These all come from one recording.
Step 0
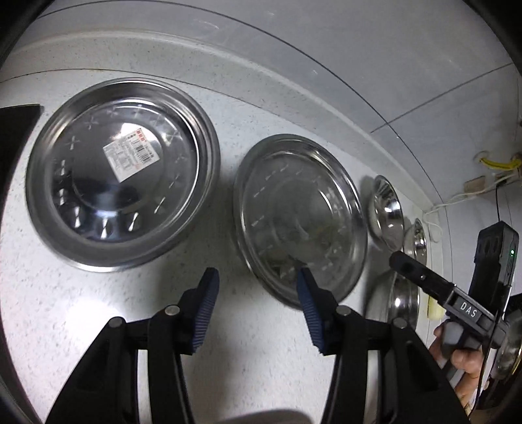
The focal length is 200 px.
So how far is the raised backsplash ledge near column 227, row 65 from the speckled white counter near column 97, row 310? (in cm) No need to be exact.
~22 centimetres
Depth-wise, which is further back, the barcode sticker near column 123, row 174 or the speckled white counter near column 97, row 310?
The barcode sticker
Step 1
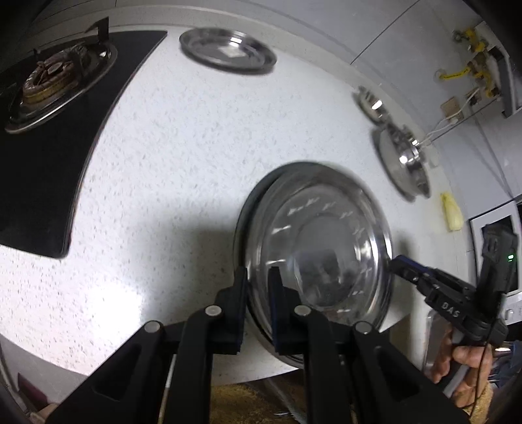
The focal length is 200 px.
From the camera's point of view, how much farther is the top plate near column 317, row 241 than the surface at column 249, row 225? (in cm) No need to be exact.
~3 centimetres
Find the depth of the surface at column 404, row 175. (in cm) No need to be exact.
~27 centimetres
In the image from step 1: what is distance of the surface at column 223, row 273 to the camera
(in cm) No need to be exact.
~14 centimetres
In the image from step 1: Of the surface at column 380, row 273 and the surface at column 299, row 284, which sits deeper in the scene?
The surface at column 380, row 273
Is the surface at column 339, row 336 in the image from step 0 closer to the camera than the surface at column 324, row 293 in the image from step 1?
Yes
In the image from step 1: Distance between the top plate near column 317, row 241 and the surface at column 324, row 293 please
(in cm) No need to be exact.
~4 centimetres
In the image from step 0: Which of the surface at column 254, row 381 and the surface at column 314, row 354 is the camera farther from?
The surface at column 314, row 354
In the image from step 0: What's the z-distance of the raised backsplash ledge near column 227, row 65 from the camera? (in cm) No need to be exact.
~14 centimetres
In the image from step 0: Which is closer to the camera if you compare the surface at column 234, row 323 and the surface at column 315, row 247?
The surface at column 234, row 323
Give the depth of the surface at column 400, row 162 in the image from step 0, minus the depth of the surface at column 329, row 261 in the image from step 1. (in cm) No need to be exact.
11 centimetres
